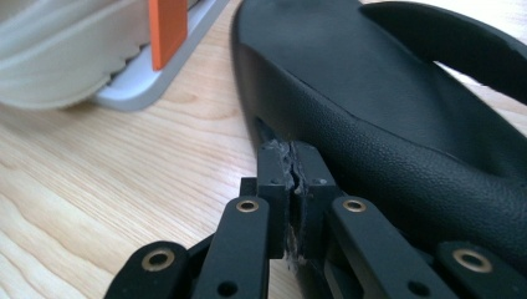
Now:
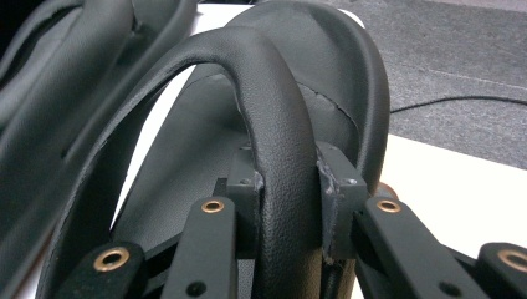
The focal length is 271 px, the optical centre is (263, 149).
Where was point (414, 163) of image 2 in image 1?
out of view
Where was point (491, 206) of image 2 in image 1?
out of view
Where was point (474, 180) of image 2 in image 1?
out of view
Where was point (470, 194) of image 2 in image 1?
out of view
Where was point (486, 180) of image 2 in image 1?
out of view
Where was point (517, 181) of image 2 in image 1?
out of view
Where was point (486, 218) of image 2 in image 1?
out of view
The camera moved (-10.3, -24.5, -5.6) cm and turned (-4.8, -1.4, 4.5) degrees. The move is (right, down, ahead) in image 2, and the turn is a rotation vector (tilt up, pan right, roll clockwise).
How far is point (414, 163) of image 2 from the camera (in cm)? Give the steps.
In image 1: out of view, so can't triangulate
Estimated depth ≈ 29.9 cm
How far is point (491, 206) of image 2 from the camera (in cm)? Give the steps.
In image 1: out of view, so can't triangulate
Estimated depth ≈ 26.6 cm
